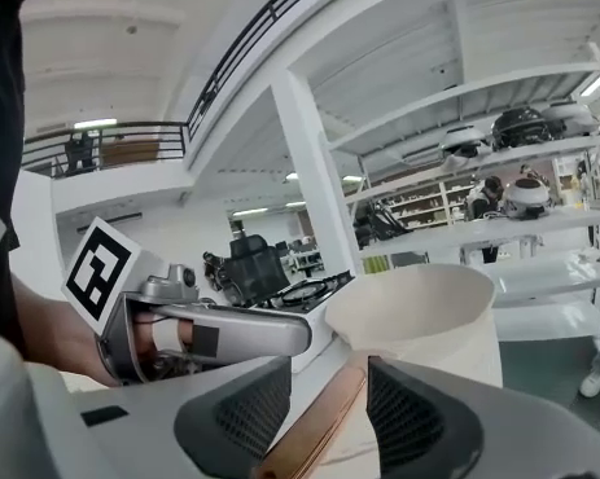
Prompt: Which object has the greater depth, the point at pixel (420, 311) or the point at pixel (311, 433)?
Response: the point at pixel (420, 311)

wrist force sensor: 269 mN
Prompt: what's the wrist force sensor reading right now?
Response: it's reading 269 mN.

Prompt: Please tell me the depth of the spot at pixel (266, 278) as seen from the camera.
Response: 165.8 cm

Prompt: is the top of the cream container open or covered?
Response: the top of it is open.

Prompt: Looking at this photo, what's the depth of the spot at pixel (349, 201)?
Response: 135.6 cm

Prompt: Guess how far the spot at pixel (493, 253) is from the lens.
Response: 169.9 cm

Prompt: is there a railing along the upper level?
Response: yes, there's a dark railing running along the upper level.

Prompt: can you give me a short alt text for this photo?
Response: a gripper's-eye view of a cream container and another hand-held gripper in a big white workshop with shelves and a balcony.

